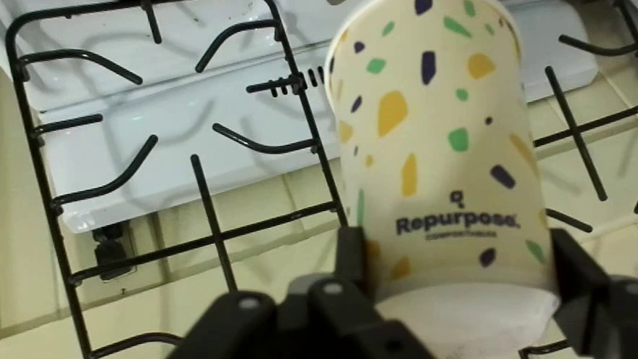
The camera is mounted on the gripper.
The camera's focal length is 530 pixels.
how far away is pixel (x=471, y=296) from pixel (x=167, y=189)
(A) 682mm
(B) 1060mm
(C) 439mm
C
For this image, is pixel (x=379, y=270) less than 310mm away from the camera?
(A) Yes
(B) No
A
Tell me the distance between the camera and pixel (x=52, y=340).
(A) 2052mm
(B) 499mm
(C) 1281mm
(D) 800mm
B
Report the point-to-point distance between pixel (x=451, y=60) and pixel (x=379, y=270).
(A) 46mm
(B) 19mm
(C) 29mm
(D) 72mm
D
What's farther from the viewpoint: pixel (x=249, y=330) or pixel (x=471, y=296)?
(A) pixel (x=249, y=330)
(B) pixel (x=471, y=296)
B
Pixel (x=453, y=331) or pixel (x=167, y=189), which one's closer?
(A) pixel (x=167, y=189)
(B) pixel (x=453, y=331)
B
How far away from the viewer does pixel (x=451, y=60) sit?
(A) 169mm
(B) 596mm
(C) 317mm
(D) 90mm
A
